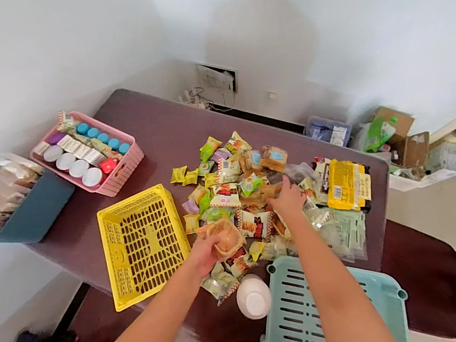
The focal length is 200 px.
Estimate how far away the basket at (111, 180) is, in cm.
77.3
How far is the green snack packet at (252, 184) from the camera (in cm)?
65.4
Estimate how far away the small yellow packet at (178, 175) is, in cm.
76.8
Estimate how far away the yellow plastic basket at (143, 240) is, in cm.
65.0
